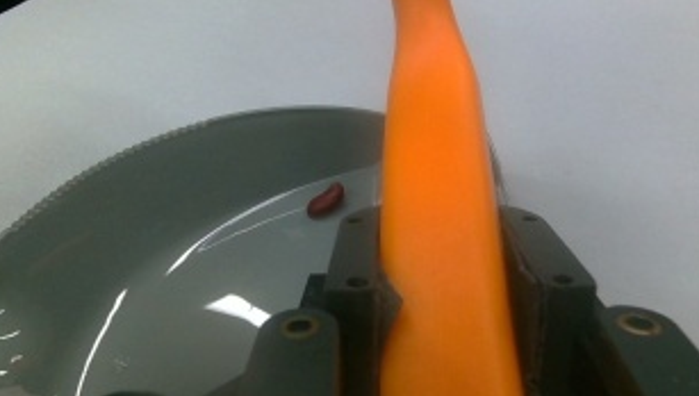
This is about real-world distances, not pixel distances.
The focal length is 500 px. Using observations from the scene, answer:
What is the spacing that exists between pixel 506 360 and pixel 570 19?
8.48 inches

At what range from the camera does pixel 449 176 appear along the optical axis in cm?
9.9

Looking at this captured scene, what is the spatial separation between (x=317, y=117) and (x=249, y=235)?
0.051 metres

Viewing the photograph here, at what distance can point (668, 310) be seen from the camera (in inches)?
5.29

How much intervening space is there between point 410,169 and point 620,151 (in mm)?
114

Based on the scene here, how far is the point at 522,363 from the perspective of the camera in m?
0.078

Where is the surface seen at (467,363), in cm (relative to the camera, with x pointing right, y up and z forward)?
(1.8, -2.6, 7.4)

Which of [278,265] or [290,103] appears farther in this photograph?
[290,103]

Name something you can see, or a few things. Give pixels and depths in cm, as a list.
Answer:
- orange handle [440,287]: 8.3 cm

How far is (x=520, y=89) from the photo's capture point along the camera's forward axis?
21.1cm

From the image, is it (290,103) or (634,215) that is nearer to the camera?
(634,215)

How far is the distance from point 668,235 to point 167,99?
232 mm

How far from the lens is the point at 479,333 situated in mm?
77

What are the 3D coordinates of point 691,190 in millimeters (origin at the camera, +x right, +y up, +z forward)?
(117, 3, 159)

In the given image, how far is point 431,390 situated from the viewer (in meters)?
0.073

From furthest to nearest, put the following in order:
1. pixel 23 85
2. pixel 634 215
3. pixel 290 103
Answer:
pixel 23 85 > pixel 290 103 > pixel 634 215

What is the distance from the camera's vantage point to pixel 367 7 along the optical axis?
0.281 m

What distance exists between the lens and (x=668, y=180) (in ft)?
0.537
